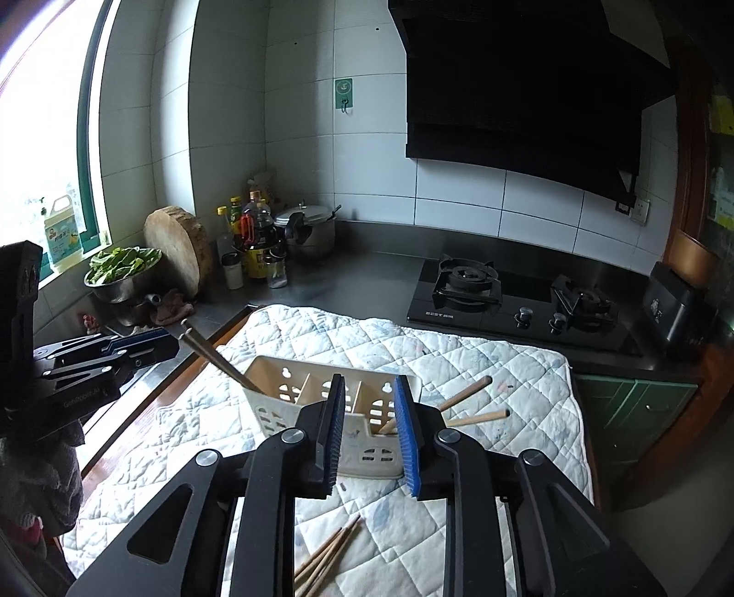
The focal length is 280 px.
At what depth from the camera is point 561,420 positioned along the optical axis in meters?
0.371

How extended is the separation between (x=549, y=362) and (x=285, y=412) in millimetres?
522

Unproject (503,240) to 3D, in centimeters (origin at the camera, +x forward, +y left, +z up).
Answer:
(93.5, -50.7, 26.7)

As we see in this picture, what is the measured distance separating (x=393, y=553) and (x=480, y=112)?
1.072 metres

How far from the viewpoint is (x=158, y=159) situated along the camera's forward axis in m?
0.712

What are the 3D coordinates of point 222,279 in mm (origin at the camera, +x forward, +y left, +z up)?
(894, 501, 117)

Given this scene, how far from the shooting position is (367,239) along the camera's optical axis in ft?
3.579

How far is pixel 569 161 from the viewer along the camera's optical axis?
66.3cm

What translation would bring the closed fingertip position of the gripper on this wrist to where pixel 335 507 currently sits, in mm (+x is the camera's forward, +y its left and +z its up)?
(159, 39, -203)

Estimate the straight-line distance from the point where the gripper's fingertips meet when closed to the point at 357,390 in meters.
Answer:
0.185

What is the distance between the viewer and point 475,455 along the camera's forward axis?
71 millimetres

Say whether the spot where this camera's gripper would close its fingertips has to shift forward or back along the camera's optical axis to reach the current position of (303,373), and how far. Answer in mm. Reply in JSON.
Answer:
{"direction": "forward", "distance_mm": 195}

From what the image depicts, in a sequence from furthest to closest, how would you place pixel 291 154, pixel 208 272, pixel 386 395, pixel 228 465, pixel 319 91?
pixel 291 154
pixel 319 91
pixel 208 272
pixel 386 395
pixel 228 465

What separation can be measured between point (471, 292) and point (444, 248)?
0.304 meters

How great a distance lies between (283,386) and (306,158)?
0.999m

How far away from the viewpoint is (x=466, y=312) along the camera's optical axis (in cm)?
73.0

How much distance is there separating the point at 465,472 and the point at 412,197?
1047mm

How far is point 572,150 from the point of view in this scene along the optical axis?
63.6 centimetres

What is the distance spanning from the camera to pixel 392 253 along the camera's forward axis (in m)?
1.092

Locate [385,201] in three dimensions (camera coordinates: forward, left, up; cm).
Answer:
(102.5, -7.6, 42.5)

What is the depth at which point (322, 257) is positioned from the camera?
3.357ft

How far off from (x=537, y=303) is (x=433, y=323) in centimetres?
39.4

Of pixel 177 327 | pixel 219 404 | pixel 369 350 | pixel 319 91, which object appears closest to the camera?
pixel 219 404

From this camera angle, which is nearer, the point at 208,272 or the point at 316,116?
the point at 208,272

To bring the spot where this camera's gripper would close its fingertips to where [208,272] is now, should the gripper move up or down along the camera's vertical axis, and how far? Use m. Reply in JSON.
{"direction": "up", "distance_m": 0.152}

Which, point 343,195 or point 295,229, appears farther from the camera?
point 343,195

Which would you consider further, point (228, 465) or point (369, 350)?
point (369, 350)
